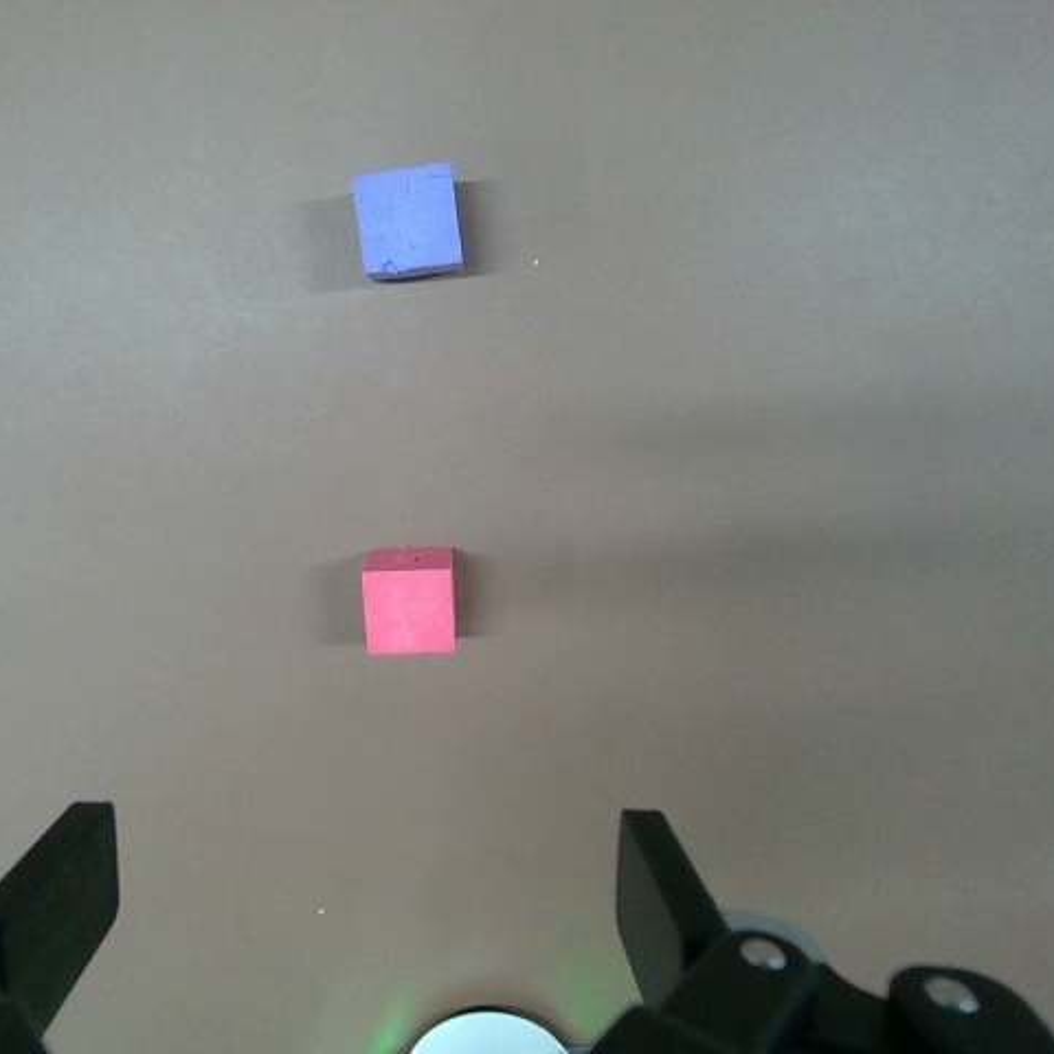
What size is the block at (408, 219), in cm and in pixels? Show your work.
Real span ≈ 6.2 cm
Opposite edges: (401, 170), (416, 275)
Span in the image = √((416 - 401)² + (275 - 170)²) = 106 px
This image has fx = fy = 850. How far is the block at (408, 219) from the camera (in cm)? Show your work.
Depth = focal length · real span / span in the image = 850 · 6.2 / 106 = 49.7 cm
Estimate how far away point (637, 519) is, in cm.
61.5
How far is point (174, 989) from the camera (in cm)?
72.1
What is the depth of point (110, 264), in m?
0.588
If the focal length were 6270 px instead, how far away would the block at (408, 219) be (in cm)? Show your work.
Depth = focal length · real span / span in the image = 6270 · 6.2 / 106 = 366.7 cm
